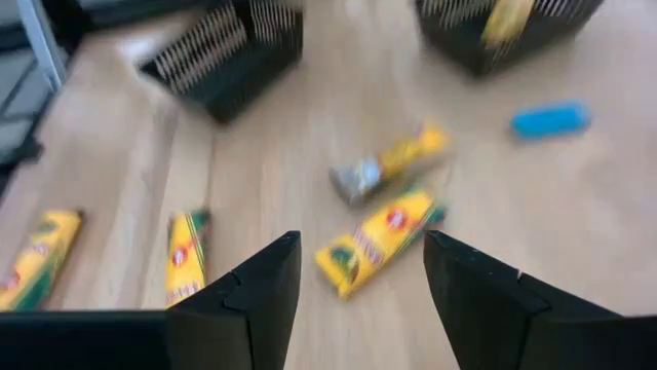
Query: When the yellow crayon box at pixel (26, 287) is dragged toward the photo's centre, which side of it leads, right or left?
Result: Right
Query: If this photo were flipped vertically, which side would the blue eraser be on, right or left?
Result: Right
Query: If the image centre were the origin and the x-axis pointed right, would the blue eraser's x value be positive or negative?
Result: Positive
